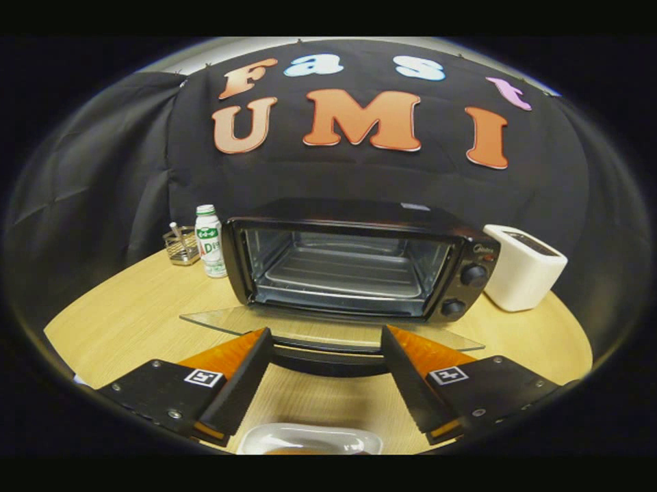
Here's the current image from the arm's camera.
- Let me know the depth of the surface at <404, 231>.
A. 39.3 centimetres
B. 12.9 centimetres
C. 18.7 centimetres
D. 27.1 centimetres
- D
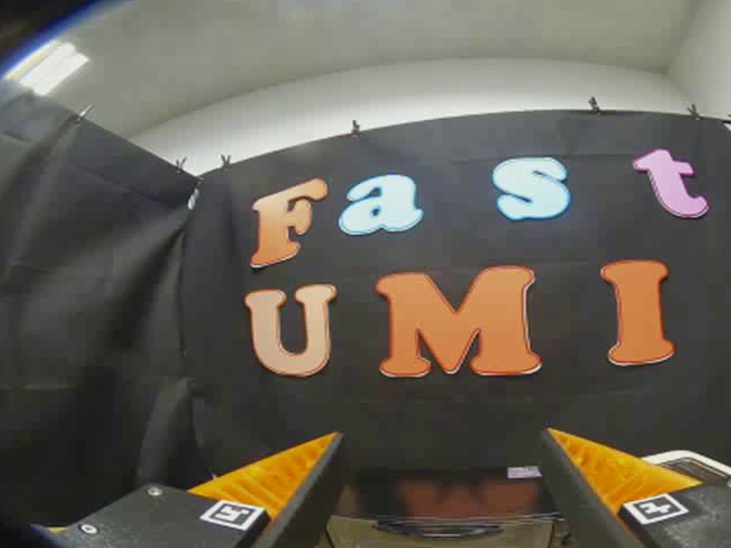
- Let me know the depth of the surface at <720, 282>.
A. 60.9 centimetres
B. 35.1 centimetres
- A
